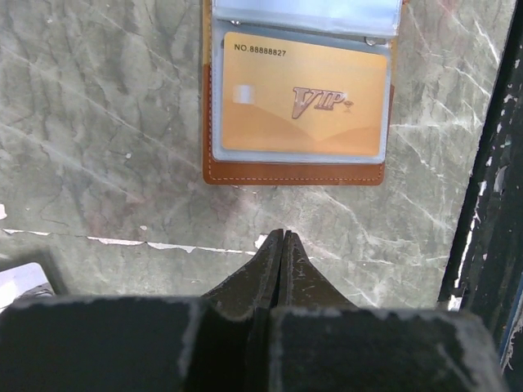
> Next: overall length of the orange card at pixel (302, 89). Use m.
About 0.085 m.
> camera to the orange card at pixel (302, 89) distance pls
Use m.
About 0.176 m.
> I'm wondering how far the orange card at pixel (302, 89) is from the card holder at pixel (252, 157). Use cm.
About 4.2 cm.
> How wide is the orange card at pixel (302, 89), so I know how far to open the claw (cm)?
About 5.3 cm.
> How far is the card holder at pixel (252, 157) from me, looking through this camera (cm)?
About 17.5 cm.
